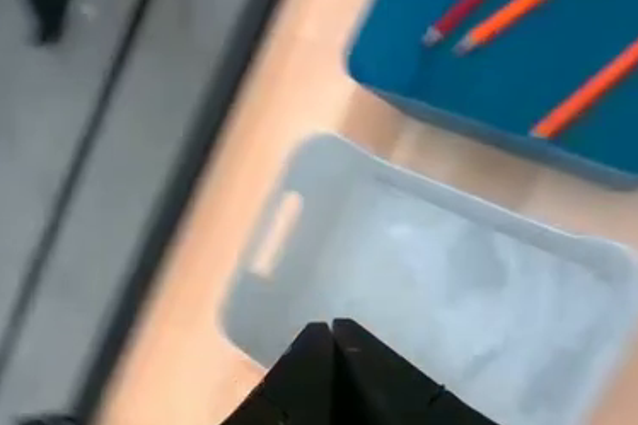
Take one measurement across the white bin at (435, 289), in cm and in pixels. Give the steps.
Real size ≈ 20.1 cm
Edge pixels: (256, 233), (613, 370)
Apparent size = √((613 - 256)² + (370 - 233)²) = 382 px
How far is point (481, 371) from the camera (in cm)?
32.9
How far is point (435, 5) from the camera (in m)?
0.37
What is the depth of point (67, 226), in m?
1.84
